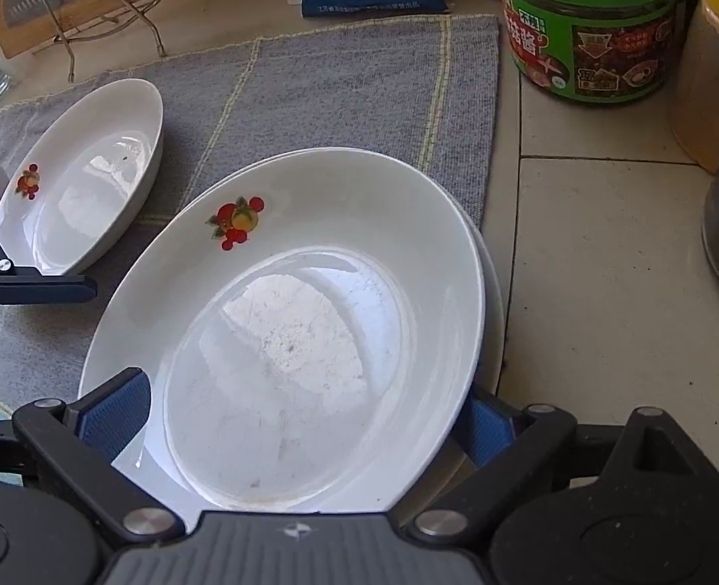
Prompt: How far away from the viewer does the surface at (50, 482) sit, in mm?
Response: 65 millimeters

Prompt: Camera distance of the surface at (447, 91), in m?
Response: 0.25 meters

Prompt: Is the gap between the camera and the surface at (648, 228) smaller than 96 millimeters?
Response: no

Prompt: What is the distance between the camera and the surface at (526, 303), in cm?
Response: 19 centimeters

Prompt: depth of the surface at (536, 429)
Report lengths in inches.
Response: 3 inches

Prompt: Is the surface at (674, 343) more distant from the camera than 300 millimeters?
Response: no

